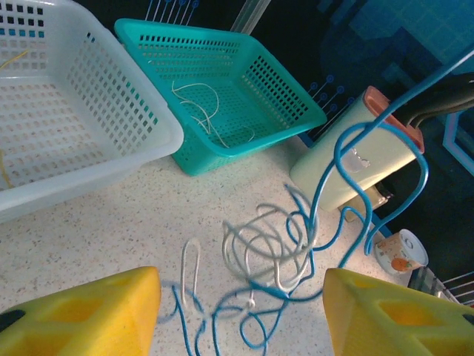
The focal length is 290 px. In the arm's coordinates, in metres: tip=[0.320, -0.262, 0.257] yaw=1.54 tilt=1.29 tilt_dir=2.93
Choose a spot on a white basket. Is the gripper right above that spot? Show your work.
White basket: pixel (84, 118)
Where the gripper would land: below the image
Gap right in the image ≈ -0.115 m
Gap up in the image ≈ 0.289 m
Image right, in the arm's axes = (cos(yaw), sin(yaw)) = (cos(1.54), sin(1.54)) = (0.031, 1.000)
Image up, in the arm's axes = (-sin(yaw), cos(yaw)) = (-1.000, 0.031)
Move = gap right × image right + gap up × image up = -0.115 × (0.031, 1.000) + 0.289 × (-1.000, 0.031) = (-0.293, -0.106) m
Target = tip + move = (0.320, -0.262) + (-0.293, -0.106) = (0.027, -0.368) m
Length of the move = √((-0.293)² + (-0.106)²) = 0.312 m
Lined up (within 0.02 m)? 0.312 ≥ 0.02, so no
